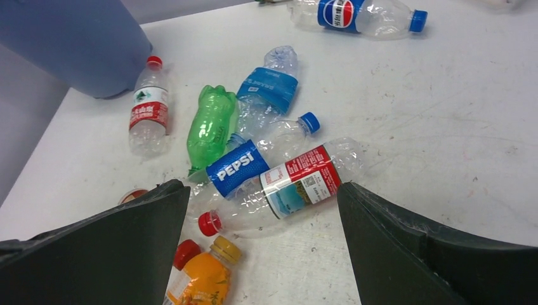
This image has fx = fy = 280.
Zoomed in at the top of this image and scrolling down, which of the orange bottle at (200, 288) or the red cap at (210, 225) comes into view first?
the red cap

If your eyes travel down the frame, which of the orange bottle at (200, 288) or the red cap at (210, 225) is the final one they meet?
the orange bottle

